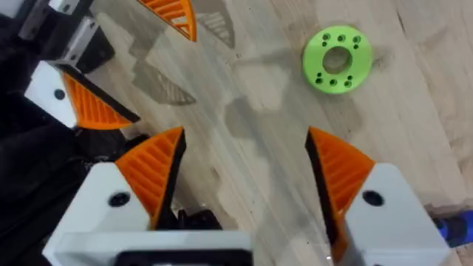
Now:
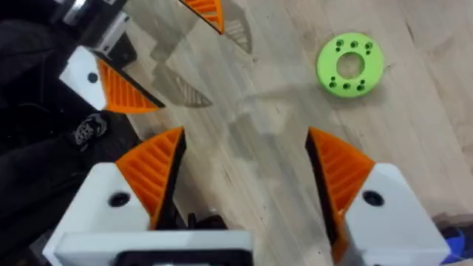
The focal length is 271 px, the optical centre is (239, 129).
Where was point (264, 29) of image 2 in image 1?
[246, 21]
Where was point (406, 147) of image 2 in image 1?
[394, 141]
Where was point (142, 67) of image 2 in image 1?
[121, 64]
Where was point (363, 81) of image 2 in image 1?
[350, 77]
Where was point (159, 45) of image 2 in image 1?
[137, 41]
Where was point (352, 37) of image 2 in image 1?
[340, 30]
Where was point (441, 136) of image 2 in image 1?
[430, 130]
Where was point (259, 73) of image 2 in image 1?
[243, 69]
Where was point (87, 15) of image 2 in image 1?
[44, 28]
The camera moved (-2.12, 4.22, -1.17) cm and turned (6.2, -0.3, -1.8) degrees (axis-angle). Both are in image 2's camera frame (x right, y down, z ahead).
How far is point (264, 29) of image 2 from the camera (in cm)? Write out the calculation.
Same point in image 1: (246, 21)
Lens distortion: small
With the camera's turn undone = (246, 21) rotated by (-6.2, 0.3, 1.8) degrees = (250, 54)
Parallax in y = 54 - 29 = 25 px
Pixels from centre = 54 - 129 = -75 px
Depth = (focal length * move down - pixels from centre * move ahead) / parallax = (271 * 4.22 - (-75) * (-1.17)) / 25 = (1143.62 - 87.75) / 25 = 1055.87 / 25 = 42.2 cm
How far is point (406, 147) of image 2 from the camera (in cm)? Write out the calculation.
Same point in image 1: (394, 141)
Lens distortion: small
With the camera's turn undone = (394, 141) rotated by (-6.2, 0.3, 1.8) degrees = (397, 176)
Parallax in y = 176 - 147 = 29 px
Pixels from centre = 176 - 129 = 47 px
Depth = (focal length * move down - pixels from centre * move ahead) / parallax = (271 * 4.22 - 47 * (-1.17)) / 29 = (1143.62 - (-54.99)) / 29 = 1198.61 / 29 = 41.3 cm
